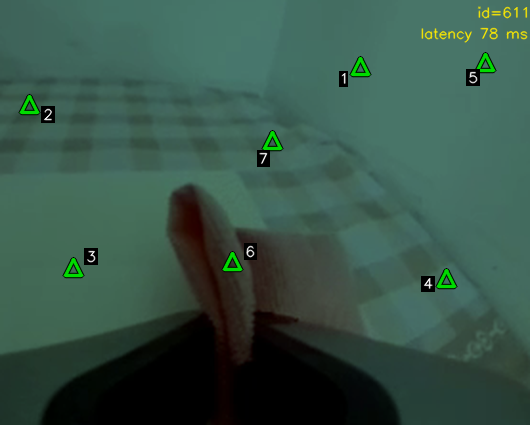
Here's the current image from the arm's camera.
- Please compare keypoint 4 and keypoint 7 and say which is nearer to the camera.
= keypoint 4
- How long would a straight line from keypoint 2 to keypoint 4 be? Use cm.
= 55.9
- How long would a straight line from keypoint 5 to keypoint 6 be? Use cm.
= 34.3
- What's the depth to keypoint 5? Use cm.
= 25.4
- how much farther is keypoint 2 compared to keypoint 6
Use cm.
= 20.3
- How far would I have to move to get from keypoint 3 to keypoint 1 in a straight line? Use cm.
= 44.9
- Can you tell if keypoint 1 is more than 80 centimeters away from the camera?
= no
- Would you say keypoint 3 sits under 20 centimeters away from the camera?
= yes
